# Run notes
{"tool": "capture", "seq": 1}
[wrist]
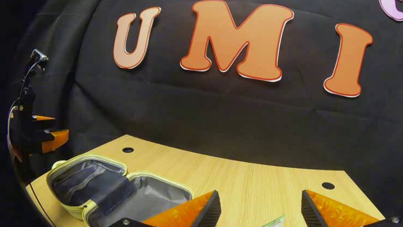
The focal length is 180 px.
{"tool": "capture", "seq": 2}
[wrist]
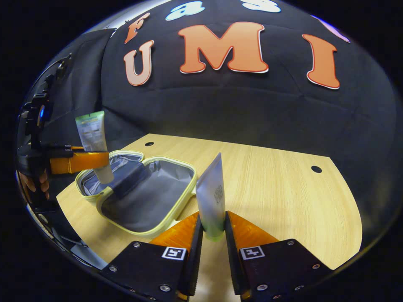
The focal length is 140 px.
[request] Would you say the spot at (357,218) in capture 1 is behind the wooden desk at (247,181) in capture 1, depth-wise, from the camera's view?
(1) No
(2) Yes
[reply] 1
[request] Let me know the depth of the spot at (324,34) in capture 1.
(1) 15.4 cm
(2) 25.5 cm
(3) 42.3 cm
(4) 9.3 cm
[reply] 3
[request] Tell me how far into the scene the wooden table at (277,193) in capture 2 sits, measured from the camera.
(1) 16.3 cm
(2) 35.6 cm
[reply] 2
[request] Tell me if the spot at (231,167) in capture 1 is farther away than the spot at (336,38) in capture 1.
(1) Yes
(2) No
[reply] 1
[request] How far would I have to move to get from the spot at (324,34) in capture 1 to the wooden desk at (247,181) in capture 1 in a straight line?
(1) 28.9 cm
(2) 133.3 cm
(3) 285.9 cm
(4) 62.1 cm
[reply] 4
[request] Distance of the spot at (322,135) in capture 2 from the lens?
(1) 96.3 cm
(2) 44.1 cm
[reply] 2
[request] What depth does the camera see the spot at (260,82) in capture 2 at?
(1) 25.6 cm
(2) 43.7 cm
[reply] 2
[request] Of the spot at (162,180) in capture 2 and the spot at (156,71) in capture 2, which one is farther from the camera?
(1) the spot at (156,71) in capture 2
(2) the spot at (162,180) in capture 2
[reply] 1
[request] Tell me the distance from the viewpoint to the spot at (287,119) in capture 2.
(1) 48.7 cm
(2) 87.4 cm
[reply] 1
